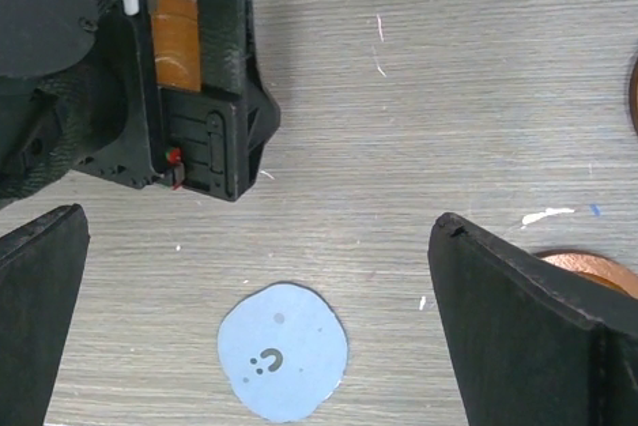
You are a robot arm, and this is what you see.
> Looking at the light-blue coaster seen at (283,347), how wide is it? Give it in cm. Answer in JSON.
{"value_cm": 8.2}
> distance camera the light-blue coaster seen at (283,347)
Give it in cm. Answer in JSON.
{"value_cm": 37.7}
